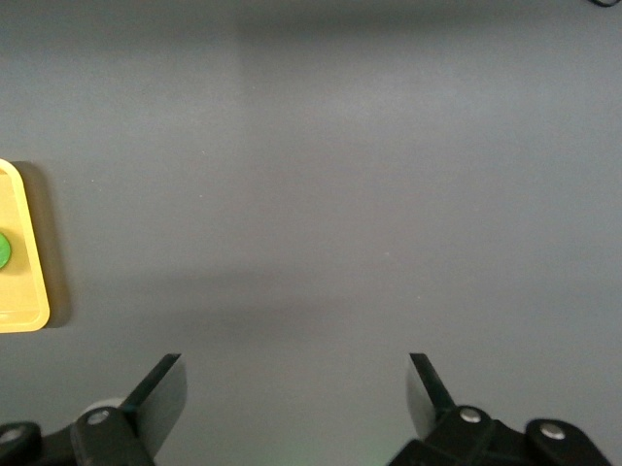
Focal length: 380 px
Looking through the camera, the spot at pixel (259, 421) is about 0.628 metres away.
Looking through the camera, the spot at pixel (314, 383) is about 0.611 metres away.
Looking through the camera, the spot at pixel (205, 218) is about 0.559 metres away.
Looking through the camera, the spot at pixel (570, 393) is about 0.606 metres away.
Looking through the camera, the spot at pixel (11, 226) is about 0.566 metres away.
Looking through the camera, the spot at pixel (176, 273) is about 0.578 metres away.
